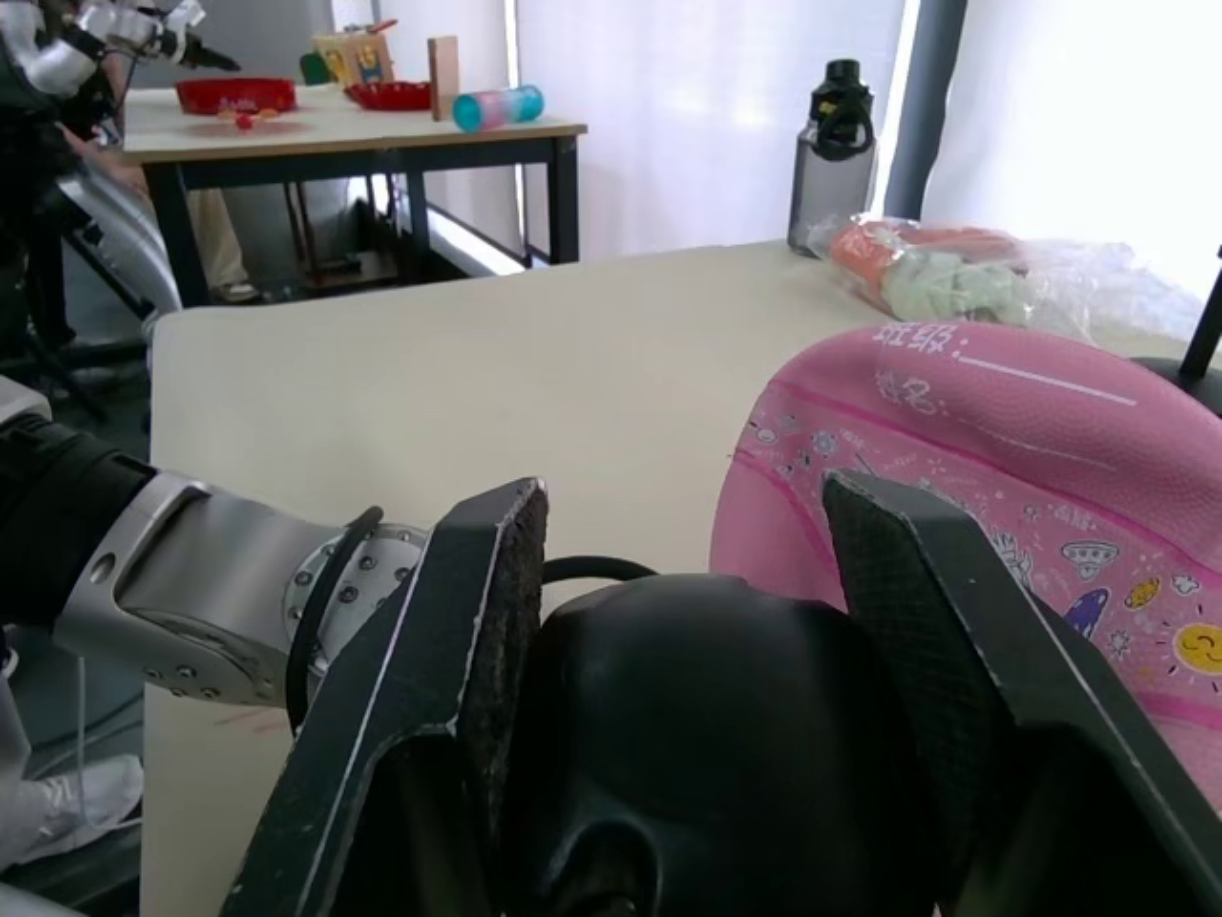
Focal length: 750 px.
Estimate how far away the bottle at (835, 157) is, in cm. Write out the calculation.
Actual span ≈ 8.5 cm
Edges: (797, 154), (873, 161)
Span in the image = √((873 - 797)² + (161 - 154)²) = 76 px
Depth = focal length × actual span / span in the image = 750 × 8.5 / 76 = 83.9 cm
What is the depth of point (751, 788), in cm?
6.3
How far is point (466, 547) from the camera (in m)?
0.07
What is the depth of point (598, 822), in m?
0.06
